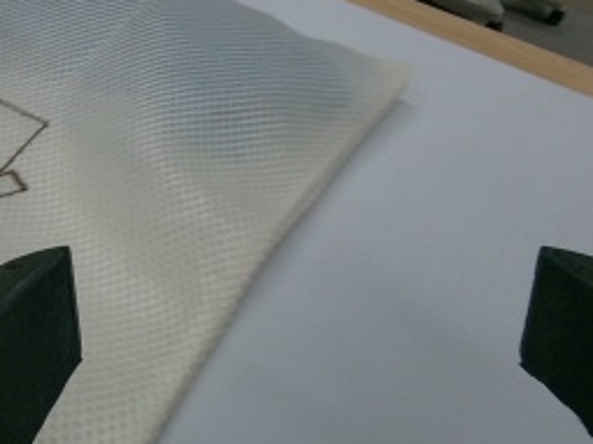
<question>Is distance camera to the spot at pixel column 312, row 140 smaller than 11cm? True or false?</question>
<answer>False</answer>
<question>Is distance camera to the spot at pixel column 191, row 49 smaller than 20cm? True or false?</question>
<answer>False</answer>
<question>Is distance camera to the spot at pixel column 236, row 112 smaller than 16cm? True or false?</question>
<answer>False</answer>
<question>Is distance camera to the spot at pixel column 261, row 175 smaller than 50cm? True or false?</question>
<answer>True</answer>
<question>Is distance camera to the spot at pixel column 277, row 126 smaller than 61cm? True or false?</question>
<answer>True</answer>
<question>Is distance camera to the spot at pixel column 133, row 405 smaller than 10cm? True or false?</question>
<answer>False</answer>
